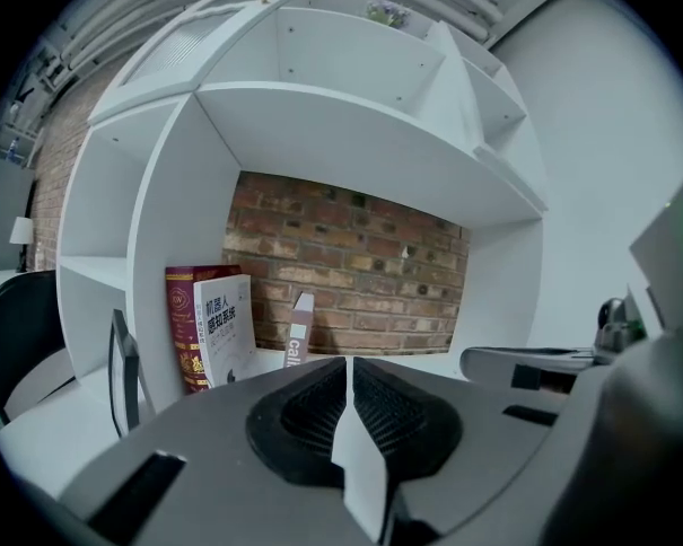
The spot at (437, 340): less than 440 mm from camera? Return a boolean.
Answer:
false
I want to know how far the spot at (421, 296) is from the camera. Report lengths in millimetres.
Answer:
Close to 536 mm.
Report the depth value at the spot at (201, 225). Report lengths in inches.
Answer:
Close to 9.8 in.
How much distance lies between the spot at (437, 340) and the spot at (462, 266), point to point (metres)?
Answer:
Looks like 0.293 m.
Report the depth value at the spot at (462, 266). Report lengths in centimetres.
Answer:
Maybe 56.4 cm.
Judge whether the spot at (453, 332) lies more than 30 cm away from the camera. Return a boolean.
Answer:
true
